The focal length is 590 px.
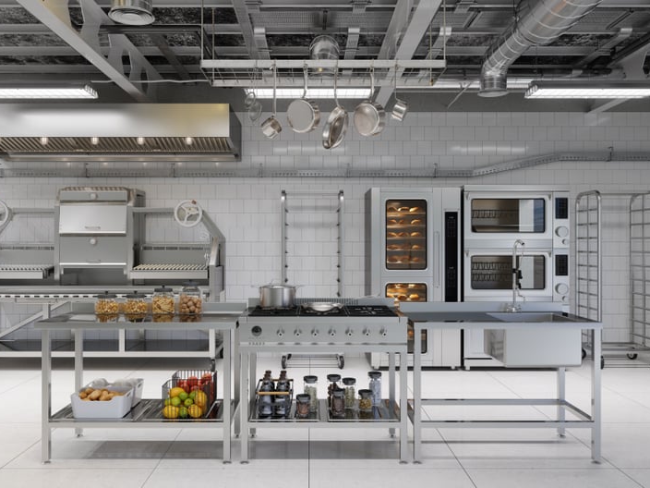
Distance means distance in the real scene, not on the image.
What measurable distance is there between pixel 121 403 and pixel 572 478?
9.18 feet

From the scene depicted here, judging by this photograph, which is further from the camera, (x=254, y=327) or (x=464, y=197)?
(x=464, y=197)

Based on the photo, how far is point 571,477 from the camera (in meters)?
3.53

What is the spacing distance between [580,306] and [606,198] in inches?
55.6

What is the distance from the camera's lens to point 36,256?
684 centimetres

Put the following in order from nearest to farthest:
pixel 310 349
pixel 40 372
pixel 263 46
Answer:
pixel 310 349, pixel 263 46, pixel 40 372

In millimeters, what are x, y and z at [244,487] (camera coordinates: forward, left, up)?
(3330, 458, -1379)

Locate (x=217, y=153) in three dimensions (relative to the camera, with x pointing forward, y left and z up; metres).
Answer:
(6.97, 1.28, 1.07)

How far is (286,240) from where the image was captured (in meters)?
7.16

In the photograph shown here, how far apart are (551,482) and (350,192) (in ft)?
14.4

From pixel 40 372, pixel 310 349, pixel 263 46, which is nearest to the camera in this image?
pixel 310 349

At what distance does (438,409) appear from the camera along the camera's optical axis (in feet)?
16.2

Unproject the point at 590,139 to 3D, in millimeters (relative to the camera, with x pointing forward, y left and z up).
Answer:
(7325, -3262, 1288)

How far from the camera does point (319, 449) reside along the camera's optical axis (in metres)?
3.96

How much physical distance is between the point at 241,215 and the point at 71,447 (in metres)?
3.75

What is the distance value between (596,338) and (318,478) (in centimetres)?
193

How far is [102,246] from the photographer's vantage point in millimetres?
6630

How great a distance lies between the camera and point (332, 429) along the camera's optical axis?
4.41 m

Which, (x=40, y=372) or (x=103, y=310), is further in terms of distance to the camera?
(x=40, y=372)

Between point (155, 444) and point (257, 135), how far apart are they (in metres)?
4.16

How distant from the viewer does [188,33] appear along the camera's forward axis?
5.48 meters

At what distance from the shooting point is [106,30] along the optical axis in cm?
493

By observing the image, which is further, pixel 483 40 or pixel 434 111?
pixel 434 111
